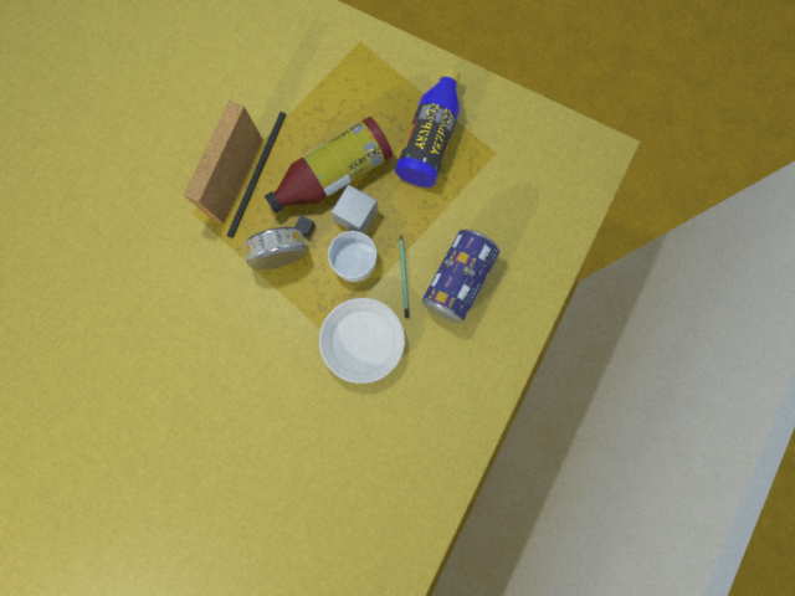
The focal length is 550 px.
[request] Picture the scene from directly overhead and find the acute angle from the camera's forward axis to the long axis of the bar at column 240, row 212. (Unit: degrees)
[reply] 22
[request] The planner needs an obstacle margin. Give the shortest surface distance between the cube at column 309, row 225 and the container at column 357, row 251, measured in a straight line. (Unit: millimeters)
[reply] 43
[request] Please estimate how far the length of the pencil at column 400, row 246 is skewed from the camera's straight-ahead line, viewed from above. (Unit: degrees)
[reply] 2
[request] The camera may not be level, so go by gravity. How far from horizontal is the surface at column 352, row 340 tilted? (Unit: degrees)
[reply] 0
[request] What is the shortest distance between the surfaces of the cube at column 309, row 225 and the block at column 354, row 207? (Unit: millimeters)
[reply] 29
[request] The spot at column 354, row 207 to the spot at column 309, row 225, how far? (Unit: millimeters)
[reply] 74
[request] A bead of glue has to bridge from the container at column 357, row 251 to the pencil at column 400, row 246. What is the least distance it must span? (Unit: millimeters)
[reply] 35
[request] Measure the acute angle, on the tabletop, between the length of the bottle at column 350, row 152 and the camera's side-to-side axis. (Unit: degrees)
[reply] 33
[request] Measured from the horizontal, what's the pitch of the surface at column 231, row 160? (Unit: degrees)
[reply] 90
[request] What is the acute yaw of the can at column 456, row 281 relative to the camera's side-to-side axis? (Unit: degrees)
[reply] 61
